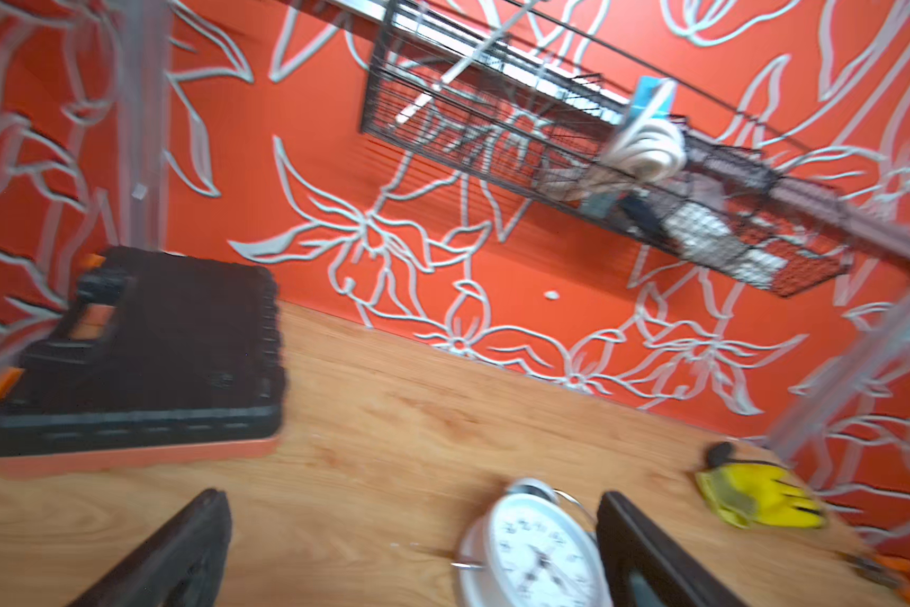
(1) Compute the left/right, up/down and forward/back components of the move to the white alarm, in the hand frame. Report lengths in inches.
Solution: 3.3 inches right, 8.1 inches down, 3.4 inches forward
